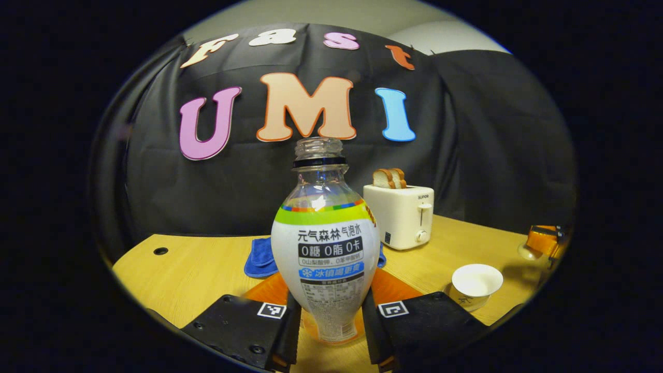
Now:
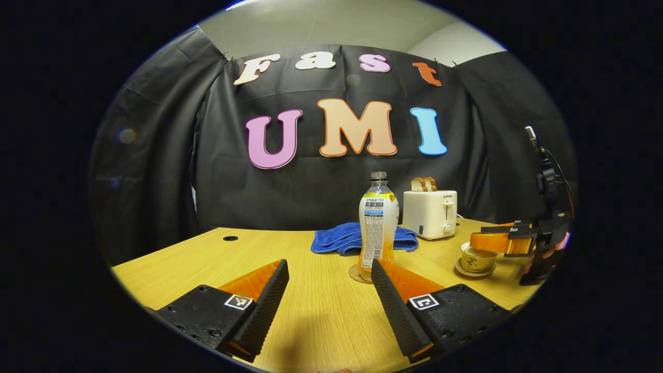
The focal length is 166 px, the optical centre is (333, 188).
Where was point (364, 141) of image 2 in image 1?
[315, 122]
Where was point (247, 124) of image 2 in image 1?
[181, 109]
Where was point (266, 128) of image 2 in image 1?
[200, 111]
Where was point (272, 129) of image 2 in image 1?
[206, 112]
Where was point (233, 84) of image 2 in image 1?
[180, 67]
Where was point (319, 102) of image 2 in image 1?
[263, 77]
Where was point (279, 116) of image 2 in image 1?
[215, 95]
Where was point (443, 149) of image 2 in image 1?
[411, 135]
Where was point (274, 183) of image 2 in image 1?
[206, 177]
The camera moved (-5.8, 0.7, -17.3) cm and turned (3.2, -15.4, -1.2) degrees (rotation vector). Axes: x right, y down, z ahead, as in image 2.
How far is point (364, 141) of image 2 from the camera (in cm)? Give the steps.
Match in image 1: (315, 122)
Lens distortion: too large to triangulate
Depth ≈ 79.5 cm
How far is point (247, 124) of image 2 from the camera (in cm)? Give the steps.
Match in image 1: (181, 109)
Lens distortion: too large to triangulate
Depth ≈ 80.6 cm
